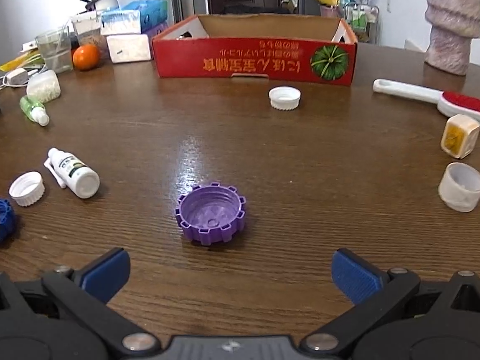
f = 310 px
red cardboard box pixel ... column 255, row 54
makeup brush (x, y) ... no makeup brush in view
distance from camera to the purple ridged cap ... 0.244 m
